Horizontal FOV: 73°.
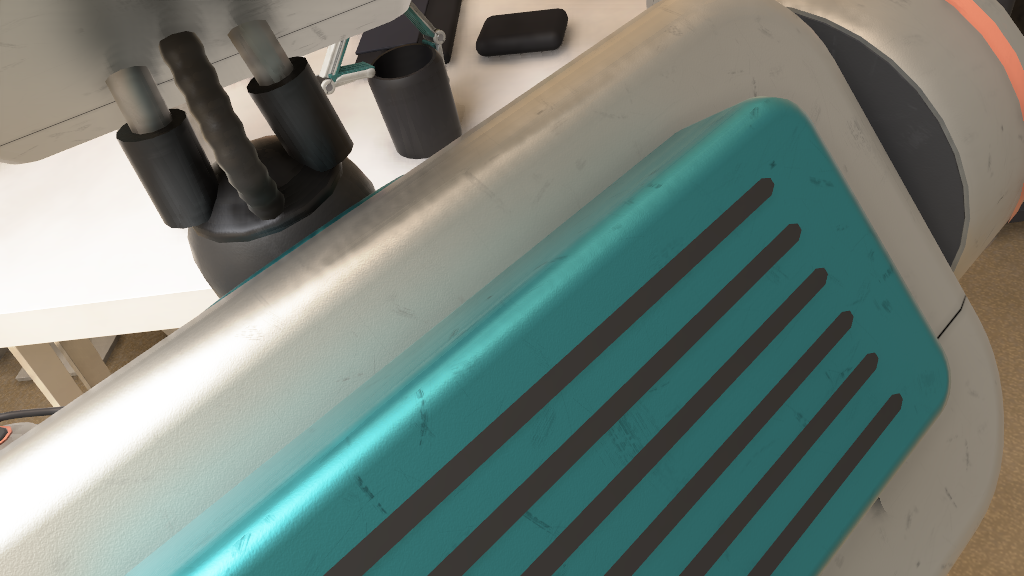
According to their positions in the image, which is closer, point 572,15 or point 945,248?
point 945,248

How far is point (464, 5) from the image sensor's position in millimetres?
1169

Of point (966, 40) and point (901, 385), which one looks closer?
point (901, 385)

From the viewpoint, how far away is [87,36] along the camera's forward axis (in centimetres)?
17.1

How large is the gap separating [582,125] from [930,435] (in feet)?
0.612

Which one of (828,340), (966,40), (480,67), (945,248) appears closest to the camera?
(828,340)

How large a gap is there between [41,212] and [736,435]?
1.076 meters

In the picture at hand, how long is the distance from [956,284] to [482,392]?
0.767 feet

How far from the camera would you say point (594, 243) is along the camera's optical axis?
0.572ft

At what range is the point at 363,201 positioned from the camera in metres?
0.231

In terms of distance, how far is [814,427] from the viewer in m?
0.195

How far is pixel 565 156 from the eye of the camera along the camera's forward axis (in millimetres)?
216

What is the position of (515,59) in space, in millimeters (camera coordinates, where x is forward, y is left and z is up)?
(1005, -5, 330)

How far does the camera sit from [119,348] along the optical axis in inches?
73.86

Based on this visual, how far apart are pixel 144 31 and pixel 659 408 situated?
166mm

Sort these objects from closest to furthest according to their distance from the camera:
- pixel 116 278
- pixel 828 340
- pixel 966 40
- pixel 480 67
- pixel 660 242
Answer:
pixel 660 242 < pixel 828 340 < pixel 966 40 < pixel 116 278 < pixel 480 67

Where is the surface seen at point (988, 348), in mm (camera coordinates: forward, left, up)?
(294, -201, -26)

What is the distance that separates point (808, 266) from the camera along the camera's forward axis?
0.656 ft

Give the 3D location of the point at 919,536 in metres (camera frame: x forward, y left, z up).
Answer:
(0.266, -0.156, -0.095)

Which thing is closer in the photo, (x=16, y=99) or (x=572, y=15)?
(x=16, y=99)

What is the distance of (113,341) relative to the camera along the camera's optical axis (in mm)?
1880

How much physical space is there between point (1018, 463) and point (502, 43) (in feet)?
3.674

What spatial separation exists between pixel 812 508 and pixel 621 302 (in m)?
0.082
